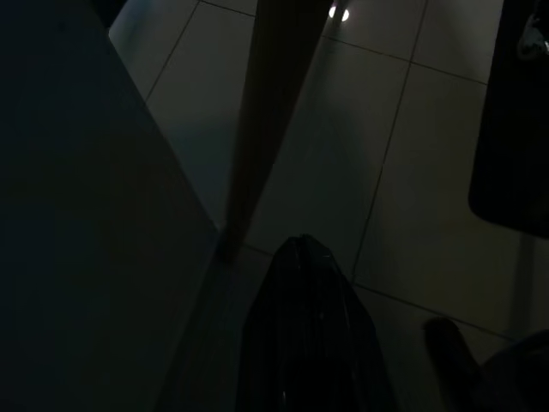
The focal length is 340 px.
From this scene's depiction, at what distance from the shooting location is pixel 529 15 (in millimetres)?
892

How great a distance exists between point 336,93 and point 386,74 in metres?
0.142

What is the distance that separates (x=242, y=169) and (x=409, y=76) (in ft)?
2.148

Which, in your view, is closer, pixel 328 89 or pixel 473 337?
pixel 473 337

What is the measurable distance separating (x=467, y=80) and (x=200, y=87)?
678mm

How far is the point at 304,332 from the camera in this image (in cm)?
7.0

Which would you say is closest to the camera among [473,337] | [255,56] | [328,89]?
[255,56]

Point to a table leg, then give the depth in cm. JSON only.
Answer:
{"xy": [270, 112], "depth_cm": 31.6}

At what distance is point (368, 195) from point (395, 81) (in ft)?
1.026

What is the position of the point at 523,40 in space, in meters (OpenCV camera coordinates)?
(0.628, -0.419, 0.855)

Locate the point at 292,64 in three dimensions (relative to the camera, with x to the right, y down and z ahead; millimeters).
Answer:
(14, -111, 267)

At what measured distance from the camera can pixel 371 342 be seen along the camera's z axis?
0.243 ft

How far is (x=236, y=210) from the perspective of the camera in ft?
1.726

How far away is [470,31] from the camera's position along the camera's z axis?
2.969 feet

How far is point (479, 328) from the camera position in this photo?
2.307 feet

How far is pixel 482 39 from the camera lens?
0.897 m

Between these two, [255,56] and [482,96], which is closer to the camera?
[255,56]

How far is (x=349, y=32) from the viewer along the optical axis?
2.950 feet
